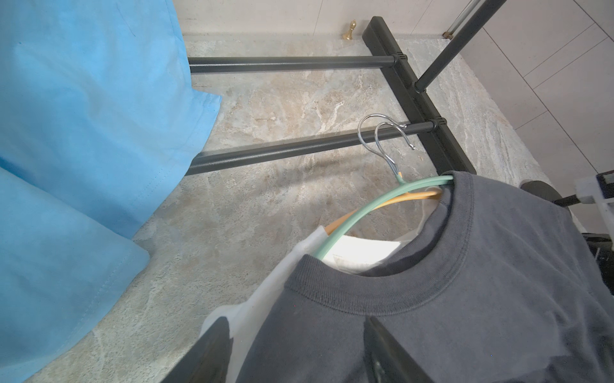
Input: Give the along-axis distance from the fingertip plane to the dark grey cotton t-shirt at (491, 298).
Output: approx. 6.1 centimeters
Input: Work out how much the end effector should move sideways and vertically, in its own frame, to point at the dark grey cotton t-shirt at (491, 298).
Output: right 15.9 centimeters, down 5.9 centimeters
